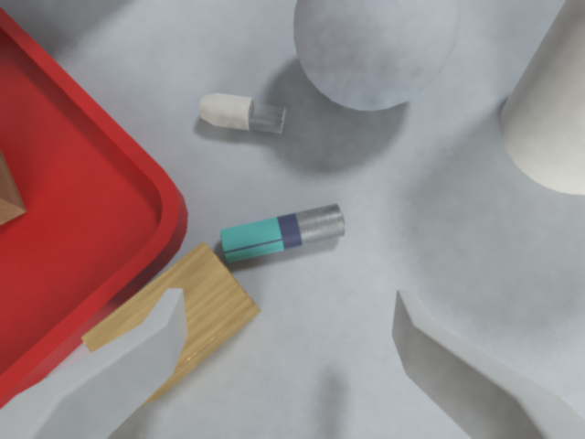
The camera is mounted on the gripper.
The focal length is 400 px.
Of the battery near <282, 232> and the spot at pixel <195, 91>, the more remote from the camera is the spot at pixel <195, 91>.
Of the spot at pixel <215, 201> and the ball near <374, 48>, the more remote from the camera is the spot at pixel <215, 201>.
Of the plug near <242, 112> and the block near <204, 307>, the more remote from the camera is the plug.
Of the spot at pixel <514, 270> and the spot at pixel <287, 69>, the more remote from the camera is the spot at pixel <287, 69>.
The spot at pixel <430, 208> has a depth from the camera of 17.8 centimeters.
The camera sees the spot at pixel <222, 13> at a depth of 21.1 centimeters.
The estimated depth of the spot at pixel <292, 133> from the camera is 19.0 centimeters.
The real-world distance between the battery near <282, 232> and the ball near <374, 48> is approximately 7.6 centimeters.
